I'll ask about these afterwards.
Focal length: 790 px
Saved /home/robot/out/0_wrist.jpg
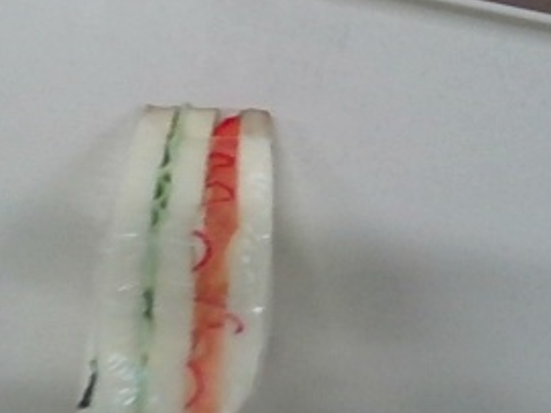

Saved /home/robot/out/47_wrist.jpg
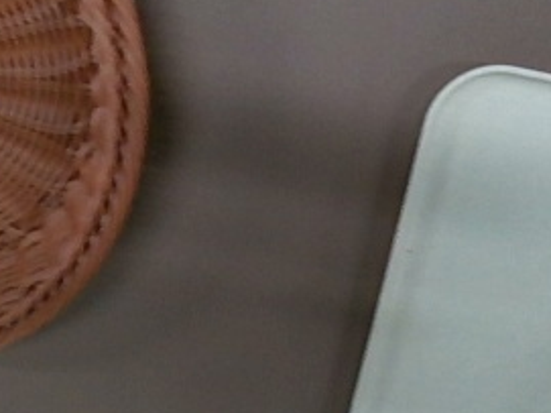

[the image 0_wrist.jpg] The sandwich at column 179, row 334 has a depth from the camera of 22.7 cm.
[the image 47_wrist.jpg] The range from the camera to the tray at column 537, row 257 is 41.2 cm.
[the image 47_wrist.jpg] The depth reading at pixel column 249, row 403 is 45.1 cm.
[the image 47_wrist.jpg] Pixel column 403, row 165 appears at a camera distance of 40.5 cm.
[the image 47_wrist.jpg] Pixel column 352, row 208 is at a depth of 41.4 cm.
